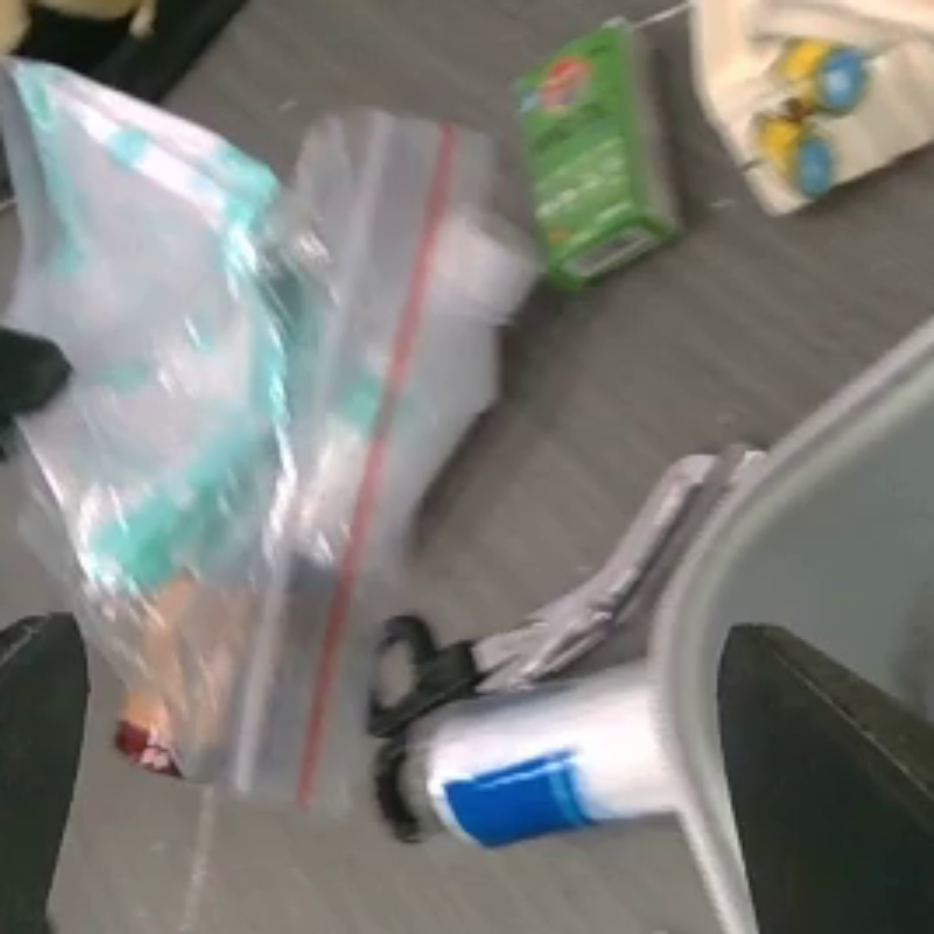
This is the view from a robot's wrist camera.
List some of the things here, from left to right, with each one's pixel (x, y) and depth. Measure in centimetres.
- metal scissors: [571, 624], 34.4 cm
- green small box: [603, 197], 33.9 cm

